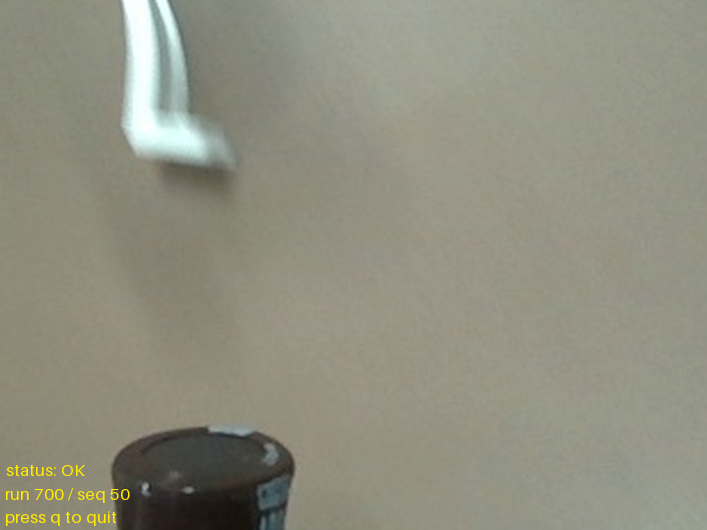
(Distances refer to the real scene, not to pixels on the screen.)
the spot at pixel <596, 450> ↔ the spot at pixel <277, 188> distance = 13cm
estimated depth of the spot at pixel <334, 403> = 28cm
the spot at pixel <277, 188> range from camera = 28cm
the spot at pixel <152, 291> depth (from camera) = 29cm
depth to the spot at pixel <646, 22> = 27cm
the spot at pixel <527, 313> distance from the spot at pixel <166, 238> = 12cm
